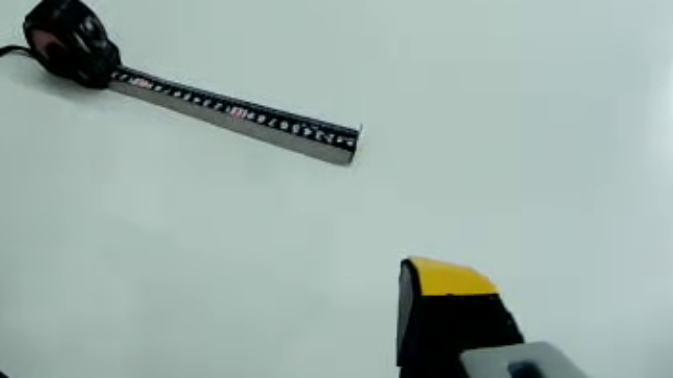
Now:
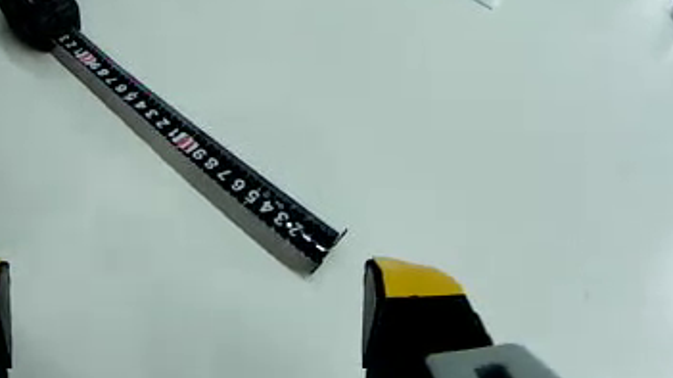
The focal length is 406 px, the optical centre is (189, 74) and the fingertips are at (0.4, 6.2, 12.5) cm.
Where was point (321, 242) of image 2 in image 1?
[350, 139]
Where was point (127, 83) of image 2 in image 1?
[179, 90]
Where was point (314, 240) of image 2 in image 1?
[345, 139]
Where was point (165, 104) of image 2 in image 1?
[213, 94]
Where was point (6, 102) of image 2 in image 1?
[82, 136]
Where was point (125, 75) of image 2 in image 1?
[175, 85]
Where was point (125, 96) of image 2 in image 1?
[184, 98]
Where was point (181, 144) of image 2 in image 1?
[237, 114]
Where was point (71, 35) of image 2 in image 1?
[119, 70]
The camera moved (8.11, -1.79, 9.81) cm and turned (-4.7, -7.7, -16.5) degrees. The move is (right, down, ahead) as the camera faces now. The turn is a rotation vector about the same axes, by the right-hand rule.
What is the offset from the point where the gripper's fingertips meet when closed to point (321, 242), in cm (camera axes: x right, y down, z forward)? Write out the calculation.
Same point in image 1: (350, 139)
Lens distortion: significant, but it mostly cancels in the depth
With the camera's turn undone = (350, 139) rotated by (4.7, 7.7, 16.5) degrees = (391, 161)
Shift in y = 161 − 242 = -81 px
Pixels from centre = 161 − 74 = 87 px
Depth = (focal length × move down − pixels from centre × move ahead) ÷ shift = (406 × (-1.79) − 87 × 9.81) ÷ (-81) = (-726.74 − 853.47) ÷ (-81) = -1580.21 ÷ (-81) = 19.5 cm
Right of the camera ≈ 7.0 cm
Down from the camera ≈ 8.9 cm
From the fingertips = (right, down, depth) − fingertips = (7.0, 8.9, 19.5) − (0.4, 6.2, 12.5) = (6.6, 2.7, 7.0) cm
If I closed now, would that point be between the fingertips? no
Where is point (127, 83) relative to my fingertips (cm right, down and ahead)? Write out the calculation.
Same point in image 1: (179, 90)
Lens distortion: small
With the camera's turn undone = (179, 90) rotated by (4.7, 7.7, 16.5) degrees = (234, 61)
Shift in x = 234 − 127 = 107 px
Pixels from centre = 234 − 189 = 45 px
Depth = (focal length × move right − pixels from centre × move ahead) ÷ shift = (406 × 8.11 − 45 × 9.81) ÷ 107 = (3292.66 − 441.45) ÷ 107 = 2851.21 ÷ 107 = 26.6 cm
Right of the camera = (x − centre x) × depth ÷ focal length = (127 − 189) × 26.6 ÷ 406 = -4.1 cm
Down from the camera = (y − centre y) × depth ÷ focal length = (83 − 74) × 26.6 ÷ 406 = 0.6 cm
From the fingertips = (right, down, depth) − fingertips = (-4.1, 0.6, 26.6) − (0.4, 6.2, 12.5) = (-4.5, -5.6, 14.1) cm
If I closed now, would that point be between the fingertips? no
